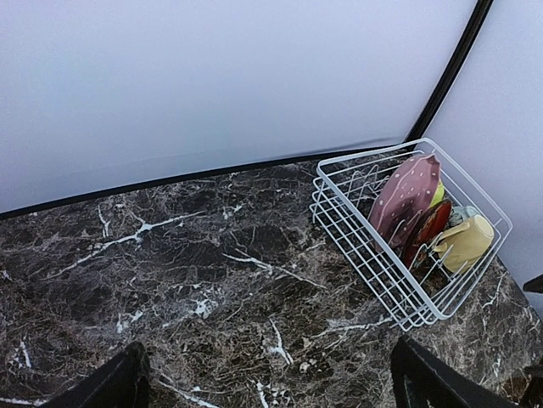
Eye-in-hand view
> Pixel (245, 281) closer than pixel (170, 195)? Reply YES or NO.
YES
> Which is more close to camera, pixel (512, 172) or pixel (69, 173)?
pixel (69, 173)
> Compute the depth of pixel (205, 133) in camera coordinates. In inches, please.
about 20.2 in
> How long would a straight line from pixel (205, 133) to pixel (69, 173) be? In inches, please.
about 10.2 in
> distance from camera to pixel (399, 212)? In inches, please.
about 18.2 in
